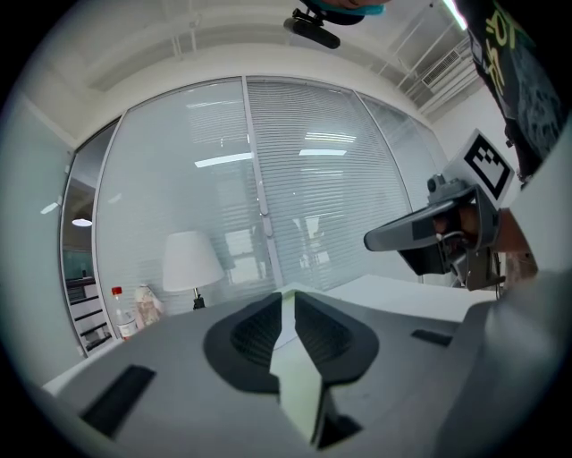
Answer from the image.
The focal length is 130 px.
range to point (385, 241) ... 120 mm
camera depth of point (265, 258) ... 572 mm
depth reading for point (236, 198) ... 592 mm
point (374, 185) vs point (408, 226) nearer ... point (408, 226)
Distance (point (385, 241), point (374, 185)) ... 851 mm
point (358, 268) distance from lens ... 648 mm
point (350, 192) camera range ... 721 mm
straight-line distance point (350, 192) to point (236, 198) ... 614 mm
